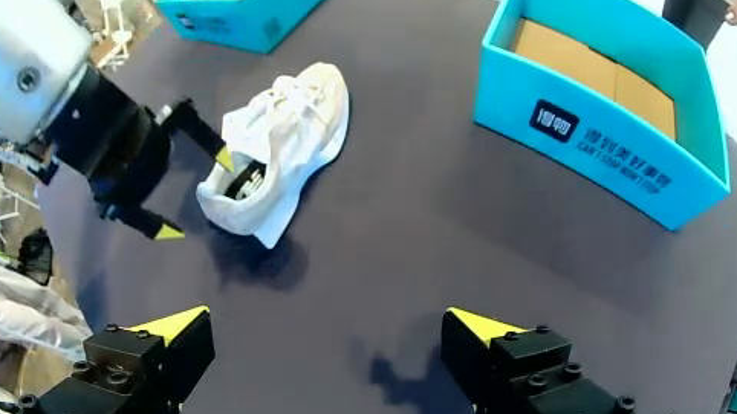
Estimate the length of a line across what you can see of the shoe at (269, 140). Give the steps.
Actual size ~ 13.3 cm
Endpoints: (230, 113), (313, 172)
Size in the image = sqrt((313 - 230)**2 + (172 - 113)**2) = 102 px
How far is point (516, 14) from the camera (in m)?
0.396
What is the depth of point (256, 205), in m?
0.361
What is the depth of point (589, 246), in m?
0.302
